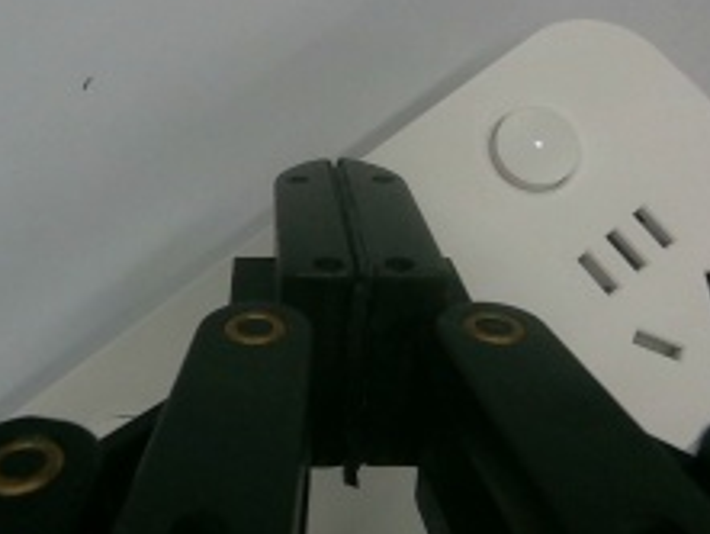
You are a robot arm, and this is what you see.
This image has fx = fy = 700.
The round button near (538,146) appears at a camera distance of 0.120m.
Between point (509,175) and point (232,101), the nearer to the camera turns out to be point (509,175).
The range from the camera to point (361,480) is 0.102m.
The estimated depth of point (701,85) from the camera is 0.164m.
